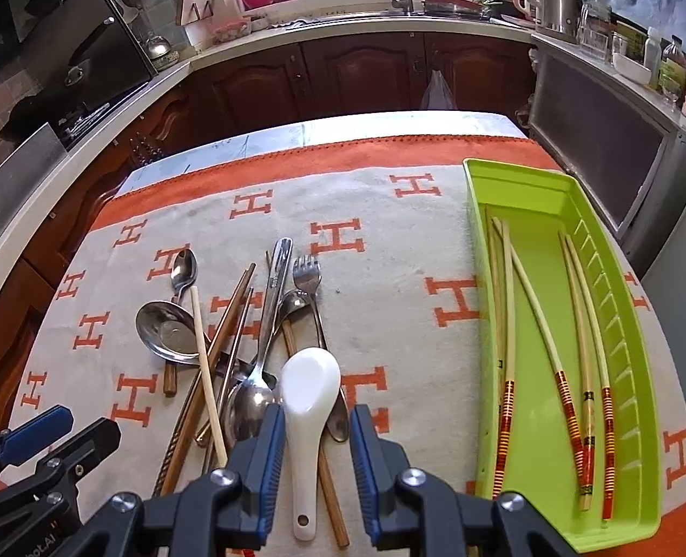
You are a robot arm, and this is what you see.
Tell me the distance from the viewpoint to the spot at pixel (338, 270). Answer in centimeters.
27 cm from the camera.
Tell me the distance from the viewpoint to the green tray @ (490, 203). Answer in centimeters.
29 cm from the camera.
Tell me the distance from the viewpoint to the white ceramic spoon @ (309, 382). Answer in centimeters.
19 cm from the camera.
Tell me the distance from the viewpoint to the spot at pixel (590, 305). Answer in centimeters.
21 cm from the camera.
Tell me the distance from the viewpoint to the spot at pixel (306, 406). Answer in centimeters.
17 cm from the camera.
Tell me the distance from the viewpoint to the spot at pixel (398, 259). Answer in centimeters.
27 cm from the camera.
